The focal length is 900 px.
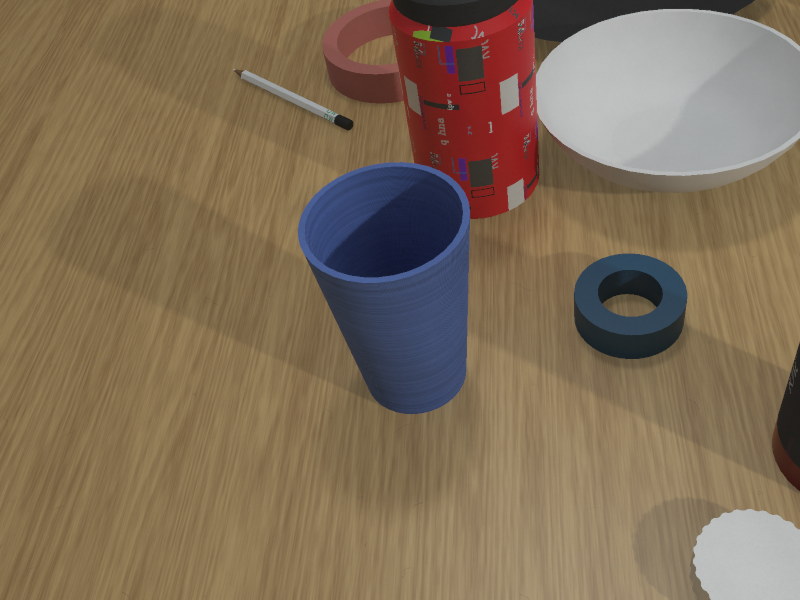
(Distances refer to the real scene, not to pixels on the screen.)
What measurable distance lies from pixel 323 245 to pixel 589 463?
159mm

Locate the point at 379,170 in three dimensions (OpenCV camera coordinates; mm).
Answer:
(-9, -59, 407)

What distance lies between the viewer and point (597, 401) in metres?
0.436

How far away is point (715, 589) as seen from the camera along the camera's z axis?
353mm

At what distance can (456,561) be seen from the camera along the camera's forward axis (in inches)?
15.41

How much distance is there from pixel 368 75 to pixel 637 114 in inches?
7.11

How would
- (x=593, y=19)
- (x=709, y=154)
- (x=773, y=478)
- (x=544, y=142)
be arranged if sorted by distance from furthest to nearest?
1. (x=593, y=19)
2. (x=544, y=142)
3. (x=709, y=154)
4. (x=773, y=478)

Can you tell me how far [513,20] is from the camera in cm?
44.1

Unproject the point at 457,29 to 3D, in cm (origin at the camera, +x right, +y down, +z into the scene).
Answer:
(2.8, -13.2, 43.7)

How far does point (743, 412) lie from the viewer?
42.0 cm

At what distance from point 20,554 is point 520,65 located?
34.5 cm

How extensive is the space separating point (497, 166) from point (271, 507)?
0.221 m

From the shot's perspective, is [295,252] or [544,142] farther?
[544,142]

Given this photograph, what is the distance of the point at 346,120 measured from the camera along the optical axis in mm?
605

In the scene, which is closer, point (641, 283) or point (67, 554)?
point (67, 554)

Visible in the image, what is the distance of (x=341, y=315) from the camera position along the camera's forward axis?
392mm

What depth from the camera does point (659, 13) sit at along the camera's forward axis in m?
0.571
